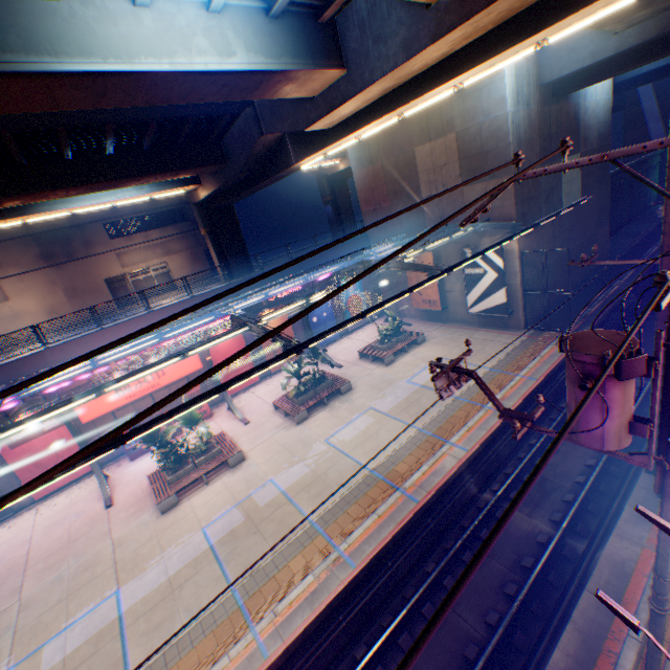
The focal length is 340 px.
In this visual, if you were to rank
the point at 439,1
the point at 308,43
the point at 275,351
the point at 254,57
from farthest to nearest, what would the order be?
the point at 275,351
the point at 308,43
the point at 254,57
the point at 439,1

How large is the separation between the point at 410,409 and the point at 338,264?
8.41m

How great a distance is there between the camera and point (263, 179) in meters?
20.4

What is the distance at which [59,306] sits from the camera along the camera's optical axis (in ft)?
107

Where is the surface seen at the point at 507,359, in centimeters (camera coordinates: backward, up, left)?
(-1830, -134, -941)

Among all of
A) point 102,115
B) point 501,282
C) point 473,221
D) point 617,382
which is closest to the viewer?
point 617,382

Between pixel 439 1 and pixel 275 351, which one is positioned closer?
pixel 439 1

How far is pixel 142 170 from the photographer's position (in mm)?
17422

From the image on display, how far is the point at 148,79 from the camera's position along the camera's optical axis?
8.22 m

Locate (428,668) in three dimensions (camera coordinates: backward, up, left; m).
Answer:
(-8.43, -8.39, -2.36)

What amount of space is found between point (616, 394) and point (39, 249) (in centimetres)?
4221

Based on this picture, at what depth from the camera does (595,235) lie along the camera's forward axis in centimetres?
2619

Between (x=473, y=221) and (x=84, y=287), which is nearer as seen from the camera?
(x=473, y=221)

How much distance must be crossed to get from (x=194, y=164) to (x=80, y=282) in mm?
23182

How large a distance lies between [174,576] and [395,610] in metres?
7.32

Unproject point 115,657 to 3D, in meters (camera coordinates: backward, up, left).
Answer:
(-9.38, -9.04, 6.14)

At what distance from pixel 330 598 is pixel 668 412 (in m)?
9.25

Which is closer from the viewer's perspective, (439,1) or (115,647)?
(439,1)

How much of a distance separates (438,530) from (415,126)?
21.9m

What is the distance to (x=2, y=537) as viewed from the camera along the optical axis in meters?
15.5

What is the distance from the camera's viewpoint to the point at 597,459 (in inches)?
498

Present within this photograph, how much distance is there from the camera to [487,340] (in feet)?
68.2

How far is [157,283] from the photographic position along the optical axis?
123ft
